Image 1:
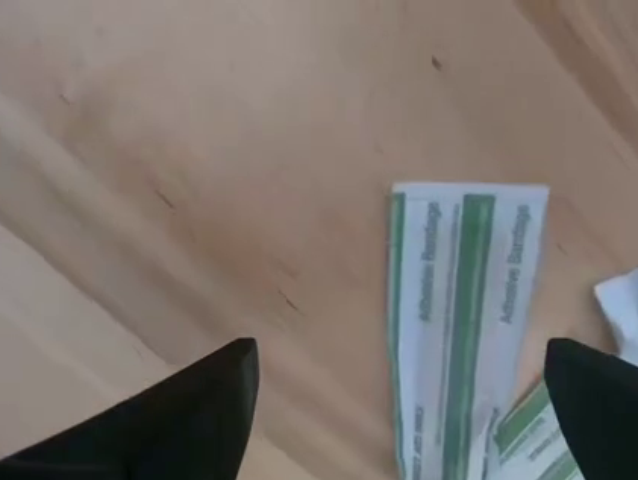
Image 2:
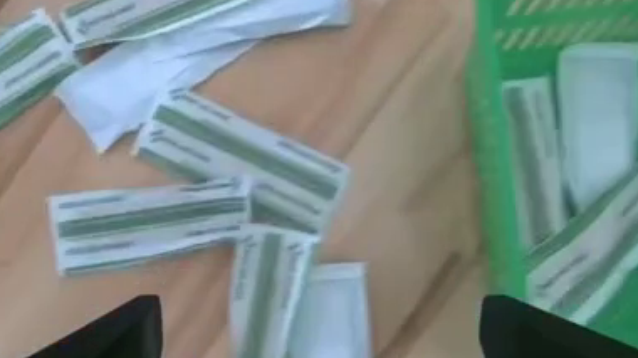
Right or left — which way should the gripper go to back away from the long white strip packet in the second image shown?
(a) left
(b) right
b
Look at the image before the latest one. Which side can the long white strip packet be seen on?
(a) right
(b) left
a
